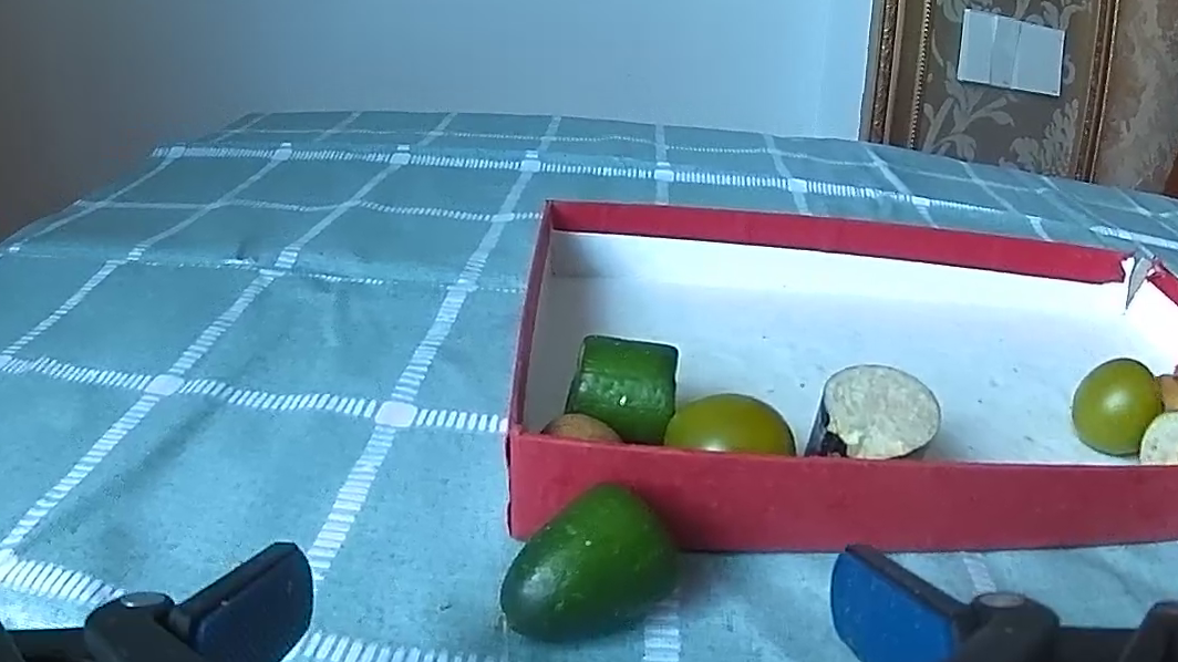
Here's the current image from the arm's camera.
| the avocado seen at (589, 561) width across | 2.9 cm |
| the avocado seen at (589, 561) maximum length | 4.1 cm |
| the table seen at (155, 360) vs the red box seen at (919, 509) closest | the red box |
| distance camera to the avocado seen at (589, 561) | 17.5 cm |
